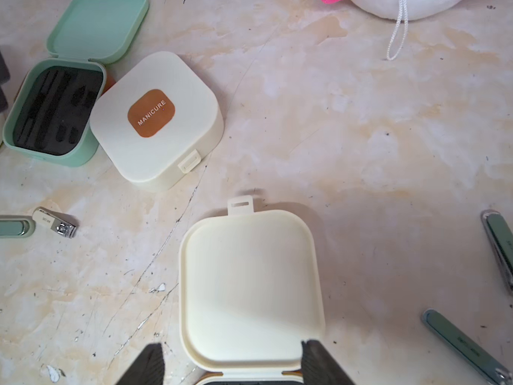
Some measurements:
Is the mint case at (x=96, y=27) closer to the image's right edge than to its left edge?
No.

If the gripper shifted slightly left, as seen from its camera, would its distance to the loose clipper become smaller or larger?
Larger.

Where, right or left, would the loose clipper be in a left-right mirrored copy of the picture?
Left.

